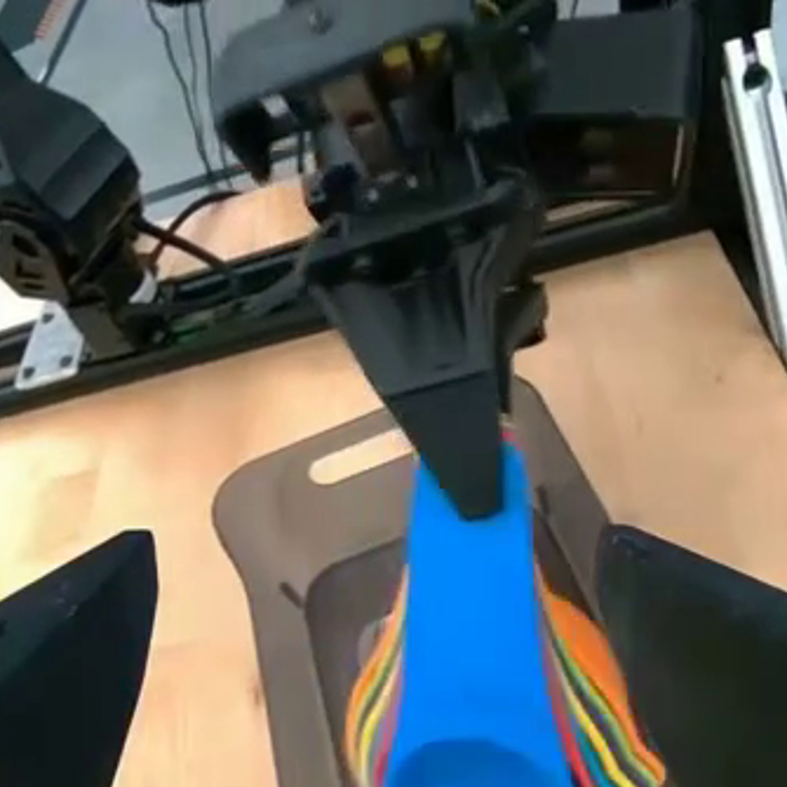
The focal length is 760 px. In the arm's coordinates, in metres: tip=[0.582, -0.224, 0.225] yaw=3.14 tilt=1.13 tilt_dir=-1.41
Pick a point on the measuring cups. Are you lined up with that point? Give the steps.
Measuring cups: at (499, 682)
Spot straight below the gripper: below the picture
Gap right in the picture ≈ 0.004 m
Gap up in the picture ≈ 0.026 m
Picture right, in the arm's axes = (cos(yaw), sin(yaw)) = (cos(3.14), sin(3.14)) = (-1.000, 0.002)
Picture up, in the arm's axes = (-sin(yaw), cos(yaw)) = (-0.002, -1.000)
Move = gap right × picture right + gap up × picture up = 0.004 × (-1.000, 0.002) + 0.026 × (-0.002, -1.000) = (-0.004, -0.026) m
New position = tip + move = (0.582, -0.224) + (-0.004, -0.026) = (0.578, -0.250) m
Distance to move = √((-0.004)² + (-0.026)²) = 0.026 m
Lined up (within 0.02 m)? 0.026 ≥ 0.02, so no
